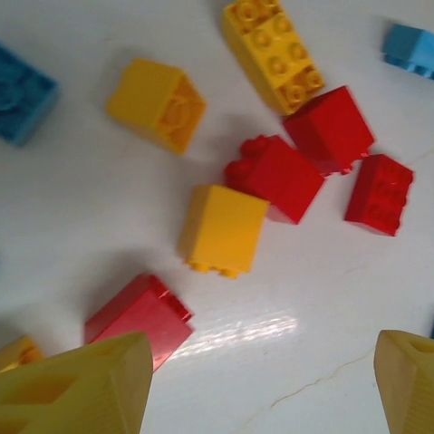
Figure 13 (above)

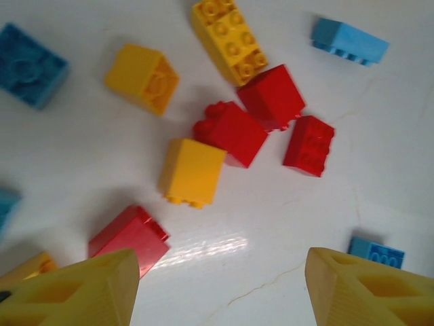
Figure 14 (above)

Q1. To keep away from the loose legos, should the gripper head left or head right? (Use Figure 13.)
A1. left

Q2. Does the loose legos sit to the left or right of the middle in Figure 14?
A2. right

